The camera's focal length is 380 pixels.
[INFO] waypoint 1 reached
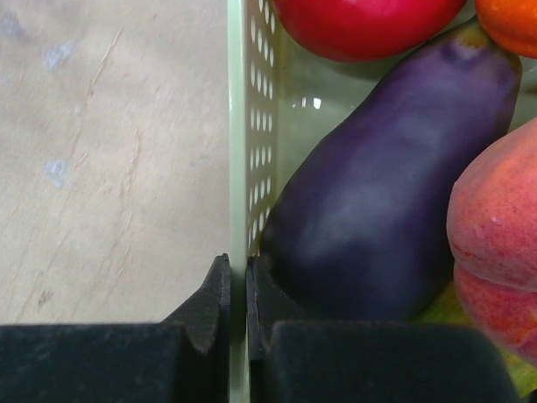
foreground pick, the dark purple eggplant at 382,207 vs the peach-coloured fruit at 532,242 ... The peach-coloured fruit.
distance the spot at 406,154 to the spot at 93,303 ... 21.0 cm.
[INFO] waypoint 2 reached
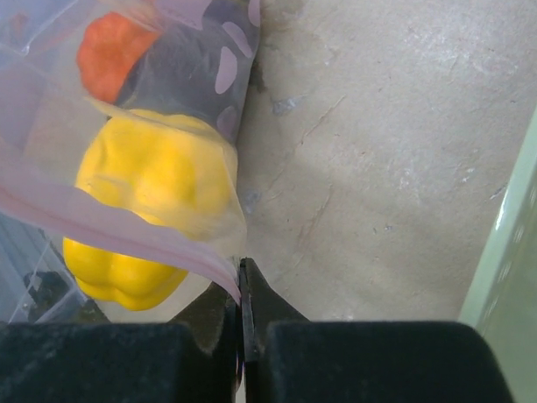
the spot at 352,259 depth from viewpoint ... 23.3 cm.
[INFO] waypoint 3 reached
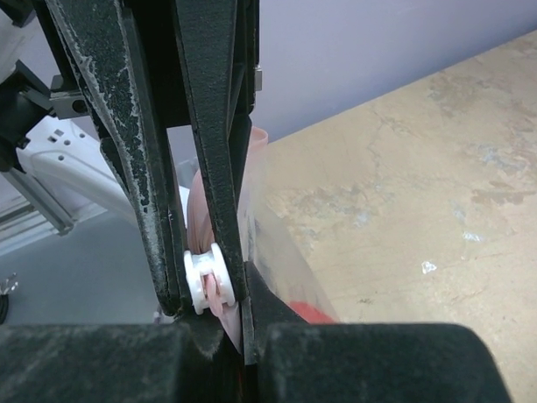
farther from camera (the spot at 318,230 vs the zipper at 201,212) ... The spot at 318,230.
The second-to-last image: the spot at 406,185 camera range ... 22.0 cm.
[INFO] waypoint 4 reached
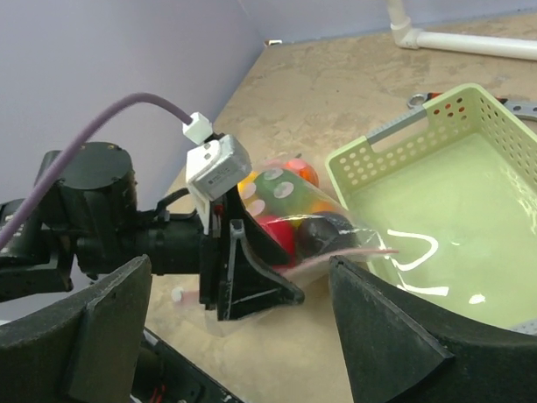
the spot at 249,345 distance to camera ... 52.3 cm.
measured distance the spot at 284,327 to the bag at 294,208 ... 17.5 cm.
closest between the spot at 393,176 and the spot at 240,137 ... The spot at 393,176.
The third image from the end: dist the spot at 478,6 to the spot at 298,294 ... 19.3 cm.
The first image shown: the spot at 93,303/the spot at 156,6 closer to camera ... The spot at 156,6.
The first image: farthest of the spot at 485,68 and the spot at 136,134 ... The spot at 136,134.
